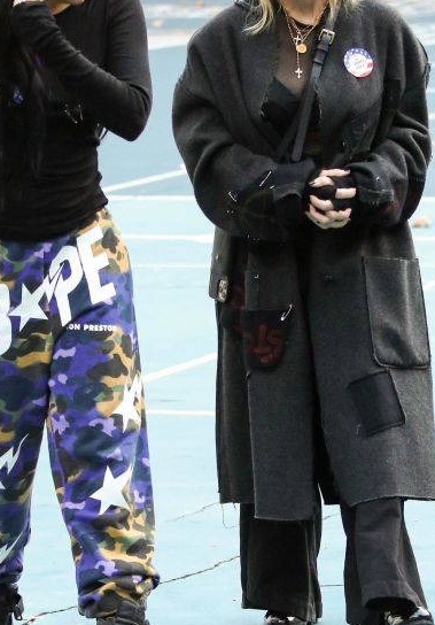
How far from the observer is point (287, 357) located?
34.5 feet

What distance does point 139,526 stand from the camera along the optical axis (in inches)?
395

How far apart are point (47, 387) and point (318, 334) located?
760 mm

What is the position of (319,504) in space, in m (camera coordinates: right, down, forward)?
(0.26, 0.49, 10.80)

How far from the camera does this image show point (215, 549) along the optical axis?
41.5 ft

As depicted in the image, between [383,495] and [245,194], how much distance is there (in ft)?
2.69

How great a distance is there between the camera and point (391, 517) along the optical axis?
10.4 m

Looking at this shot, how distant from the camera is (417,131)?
34.9 ft

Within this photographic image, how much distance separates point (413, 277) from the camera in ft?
35.0

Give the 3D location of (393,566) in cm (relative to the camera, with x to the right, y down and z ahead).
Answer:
(43, 63, 1031)

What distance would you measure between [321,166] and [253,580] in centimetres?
119

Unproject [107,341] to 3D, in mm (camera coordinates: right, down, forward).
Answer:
(-264, 70, 10031)

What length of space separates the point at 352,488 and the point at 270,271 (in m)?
0.59

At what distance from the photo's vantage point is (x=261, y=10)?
10.6m

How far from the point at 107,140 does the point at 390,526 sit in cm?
2504

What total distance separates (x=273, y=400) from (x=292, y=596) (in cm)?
61

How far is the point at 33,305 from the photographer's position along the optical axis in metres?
10.0

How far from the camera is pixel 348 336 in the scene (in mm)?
10448
